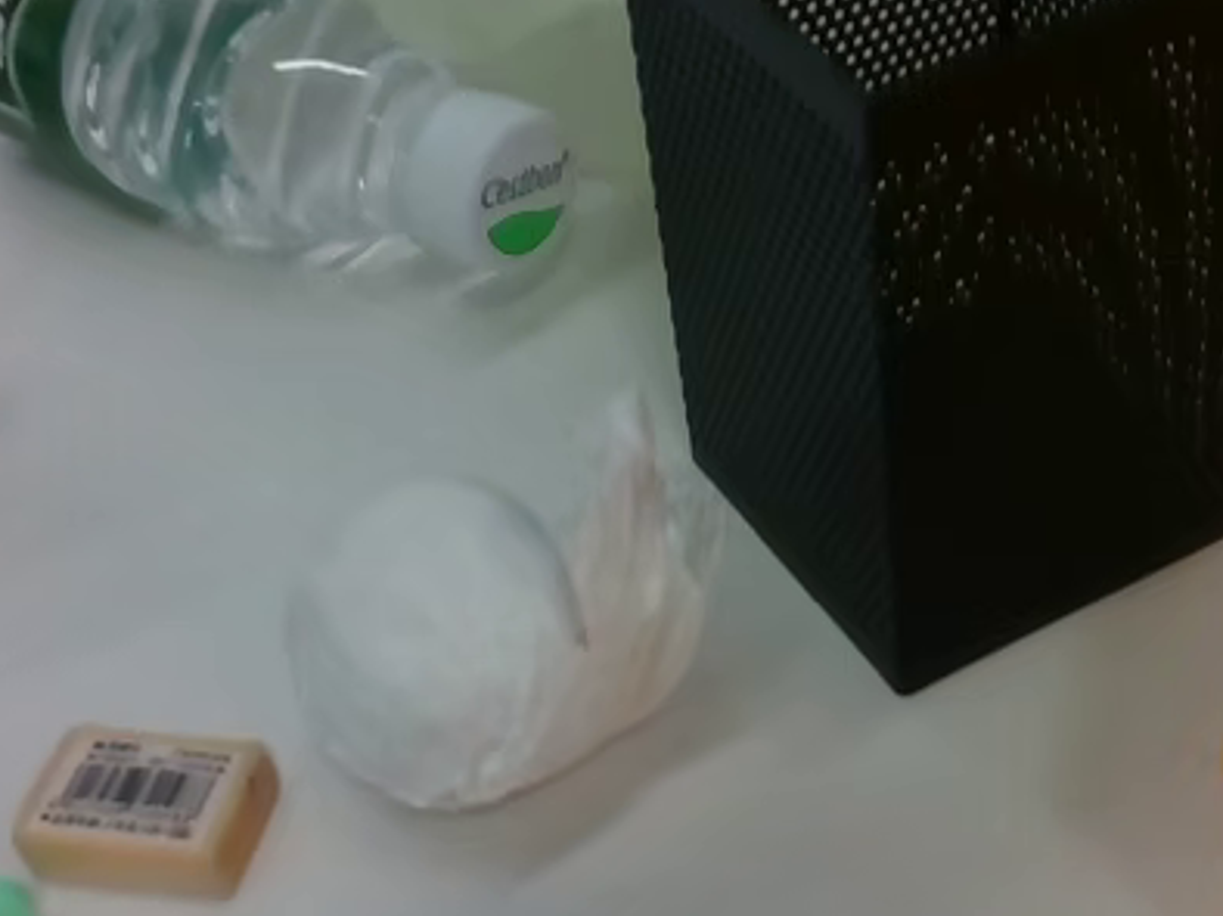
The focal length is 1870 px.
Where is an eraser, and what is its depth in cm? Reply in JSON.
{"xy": [144, 815], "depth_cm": 27.9}
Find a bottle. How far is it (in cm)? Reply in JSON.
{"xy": [184, 57], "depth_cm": 36.4}
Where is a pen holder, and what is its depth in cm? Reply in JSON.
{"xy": [979, 63], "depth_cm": 22.8}
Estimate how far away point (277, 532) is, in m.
0.340
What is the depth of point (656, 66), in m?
0.276
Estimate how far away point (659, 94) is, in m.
0.279
